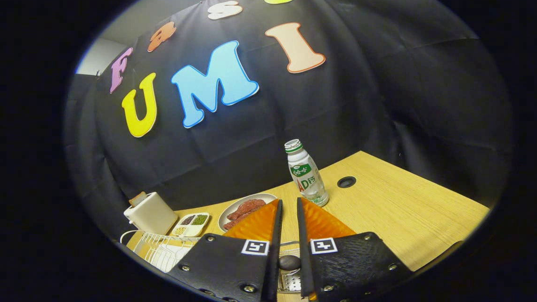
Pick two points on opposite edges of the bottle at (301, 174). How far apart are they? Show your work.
Physical size ~ 6.3 cm
Edge pixels: (292, 179), (317, 168)
Size in pixels = sqrt((317 - 292)**2 + (179 - 168)**2) = 27 px
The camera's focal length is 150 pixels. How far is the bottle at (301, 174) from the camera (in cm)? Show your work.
Distance = focal length * physical size / size in pixels = 150 * 6.3 / 27 = 35.0 cm
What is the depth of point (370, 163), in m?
0.47
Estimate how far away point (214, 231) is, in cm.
34.1
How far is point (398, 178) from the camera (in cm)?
31.9
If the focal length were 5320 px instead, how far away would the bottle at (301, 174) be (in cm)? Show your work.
Distance = focal length * physical size / size in pixels = 5320 * 6.3 / 27 = 1241.3 cm
